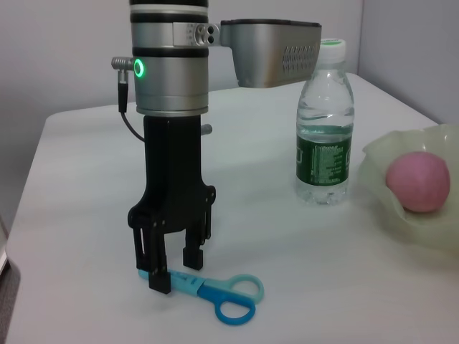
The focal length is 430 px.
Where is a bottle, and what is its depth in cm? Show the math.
Pixel: (325, 105)
Edges: (324, 203), (326, 39)
Size in pixels = √((326 - 324)² + (203 - 39)²) = 164 px
True size ≈ 18.0 cm
Depth = focal length × true size / size in pixels = 430 × 18.0 / 164 = 47.2 cm
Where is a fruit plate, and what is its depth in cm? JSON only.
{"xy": [432, 229], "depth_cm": 39.8}
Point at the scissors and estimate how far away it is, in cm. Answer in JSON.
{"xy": [217, 292], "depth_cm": 39.1}
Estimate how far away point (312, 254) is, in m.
0.436
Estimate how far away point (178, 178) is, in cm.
34.5
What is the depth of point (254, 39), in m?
0.309
